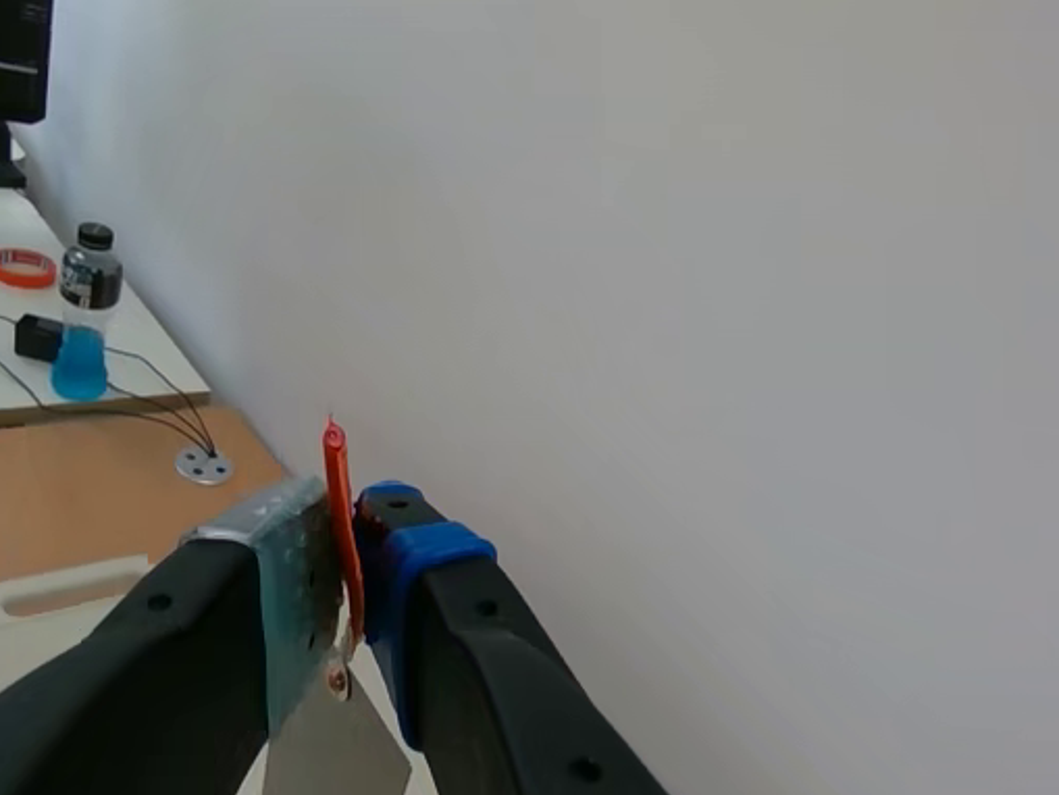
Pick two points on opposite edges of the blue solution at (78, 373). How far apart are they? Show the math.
Real size ~ 9.3 cm
Edges: (78, 327), (78, 400)
Apparent size = 400 - 327 = 73 px
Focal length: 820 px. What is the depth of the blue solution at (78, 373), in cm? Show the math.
Depth = focal length * real size / apparent size = 820 * 9.3 / 73 = 104.5 cm
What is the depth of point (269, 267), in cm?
103.5
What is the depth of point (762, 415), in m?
0.603
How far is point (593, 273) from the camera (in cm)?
68.9
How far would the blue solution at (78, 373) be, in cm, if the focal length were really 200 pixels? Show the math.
Depth = focal length * real size / apparent size = 200 * 9.3 / 73 = 25.5 cm
